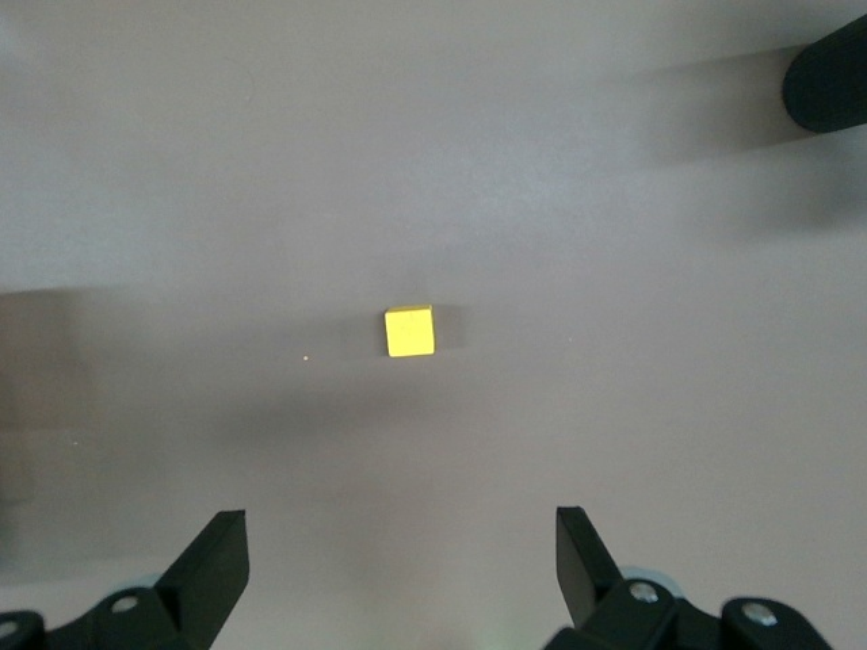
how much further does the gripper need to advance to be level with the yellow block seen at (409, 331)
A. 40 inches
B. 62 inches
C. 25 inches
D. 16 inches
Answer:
D.
